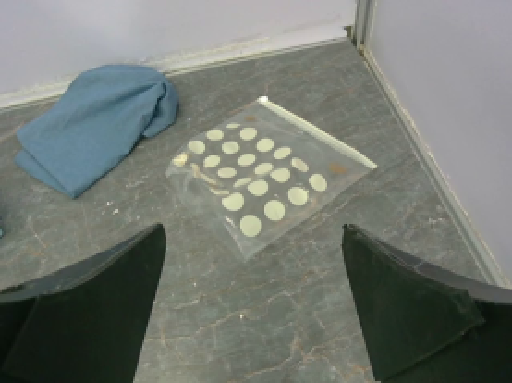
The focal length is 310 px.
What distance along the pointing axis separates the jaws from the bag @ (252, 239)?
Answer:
around 149 millimetres
